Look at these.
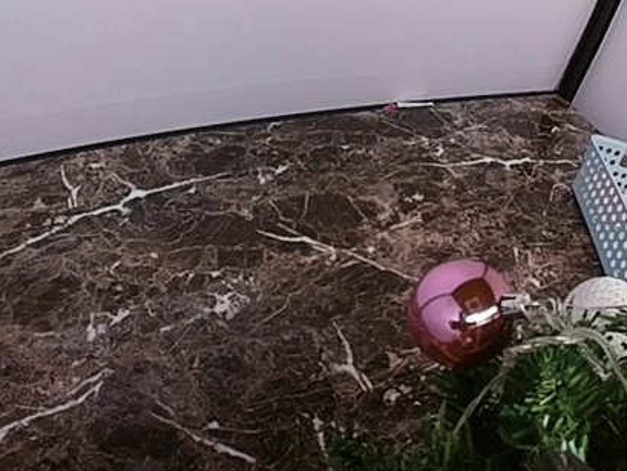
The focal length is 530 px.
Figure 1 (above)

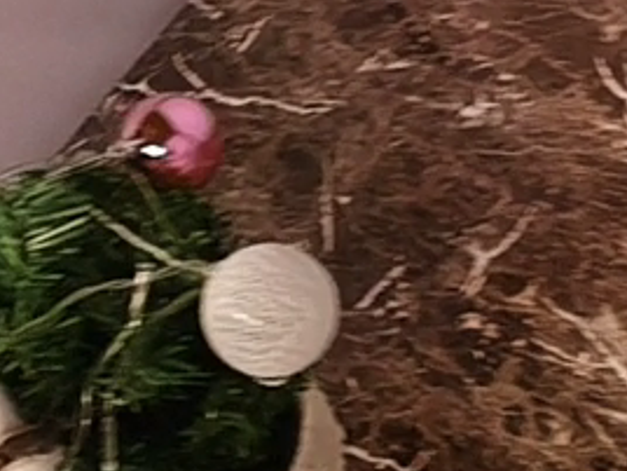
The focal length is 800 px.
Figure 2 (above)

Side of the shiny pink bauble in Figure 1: right.
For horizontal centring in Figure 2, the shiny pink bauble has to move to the right.
